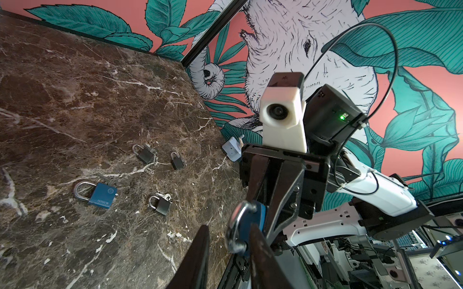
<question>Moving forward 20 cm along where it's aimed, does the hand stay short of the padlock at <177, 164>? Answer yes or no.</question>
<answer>Yes.</answer>
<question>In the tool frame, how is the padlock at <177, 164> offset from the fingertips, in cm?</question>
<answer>Left by 13.9 cm, then down by 18.6 cm, then forward by 33.5 cm.</answer>
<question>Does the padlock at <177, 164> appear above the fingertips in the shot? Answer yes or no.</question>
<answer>Yes.</answer>
